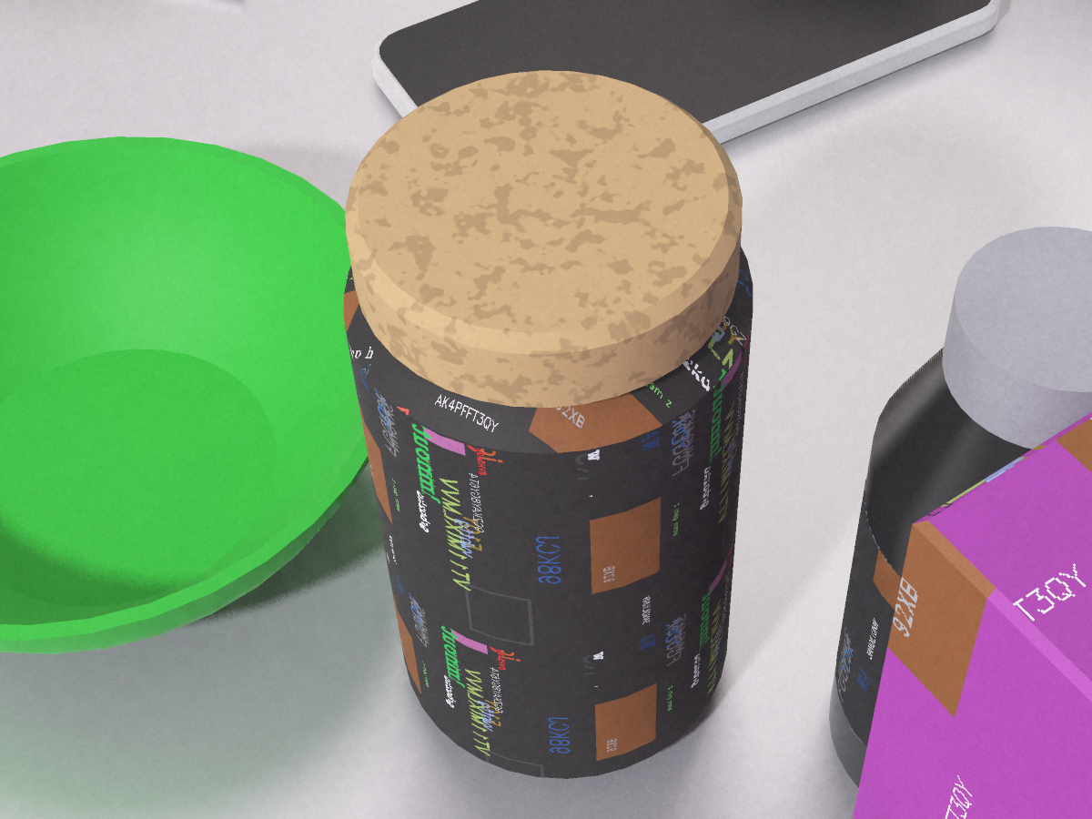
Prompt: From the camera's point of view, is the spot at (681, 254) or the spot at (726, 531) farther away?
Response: The spot at (726, 531)

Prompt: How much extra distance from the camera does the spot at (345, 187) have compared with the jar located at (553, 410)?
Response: 17.7 cm

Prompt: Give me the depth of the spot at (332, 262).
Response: 37.6 cm

